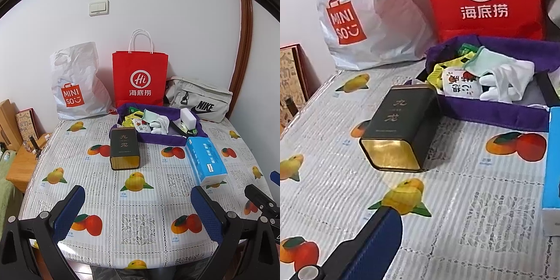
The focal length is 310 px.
Taking point (467, 108) as the reference, how far behind it is point (307, 134) in depth? (Unit: mm) Reply in plain English. The depth of point (307, 134) minus the depth of point (467, 108) comes out to 120 millimeters.
Would you say the purple fabric tray @ (498, 117) lies more than 1000 millimeters from where the camera is? no
please estimate depth for point (409, 149)
(Unit: mm) Reply in plain English. The distance between the camera and point (409, 149) comes out to 394 millimeters.
